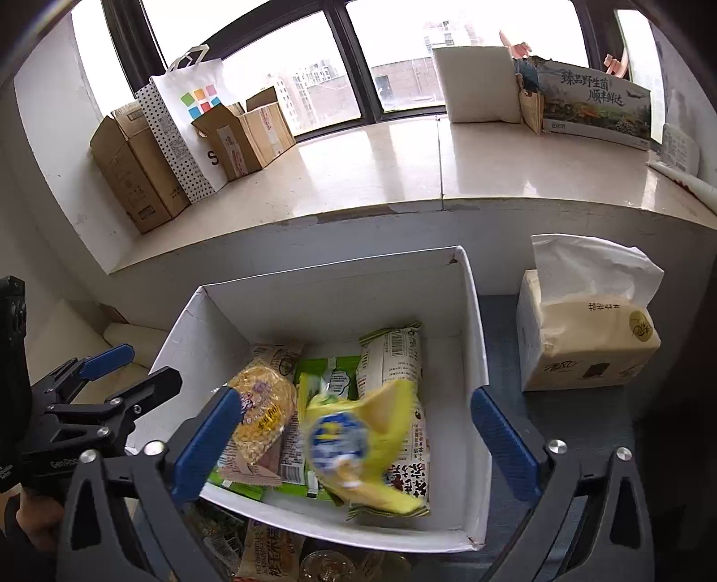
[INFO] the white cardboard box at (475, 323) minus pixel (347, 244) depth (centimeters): -15.4
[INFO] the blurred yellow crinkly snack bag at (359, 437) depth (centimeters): 16.6
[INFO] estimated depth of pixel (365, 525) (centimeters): 17.7
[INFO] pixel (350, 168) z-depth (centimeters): 38.4
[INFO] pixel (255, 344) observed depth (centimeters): 35.5
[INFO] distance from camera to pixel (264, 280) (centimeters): 26.5
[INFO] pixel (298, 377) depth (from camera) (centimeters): 29.6
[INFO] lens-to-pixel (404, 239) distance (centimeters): 29.1
